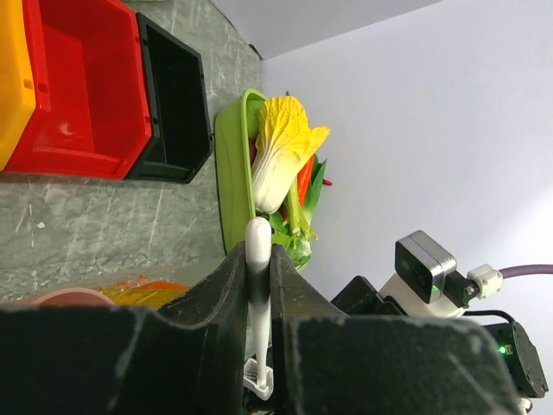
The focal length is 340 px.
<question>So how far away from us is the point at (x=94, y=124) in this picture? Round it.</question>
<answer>Close to 0.38 meters.</answer>
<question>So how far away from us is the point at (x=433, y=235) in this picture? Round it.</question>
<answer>Close to 0.75 meters.</answer>
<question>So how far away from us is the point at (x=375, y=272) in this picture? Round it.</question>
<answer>Close to 0.80 meters.</answer>
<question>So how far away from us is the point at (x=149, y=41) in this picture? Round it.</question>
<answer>Close to 0.41 meters.</answer>
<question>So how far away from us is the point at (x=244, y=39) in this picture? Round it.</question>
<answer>Close to 0.86 meters.</answer>
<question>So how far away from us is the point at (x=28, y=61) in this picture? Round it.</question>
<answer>Close to 0.25 meters.</answer>
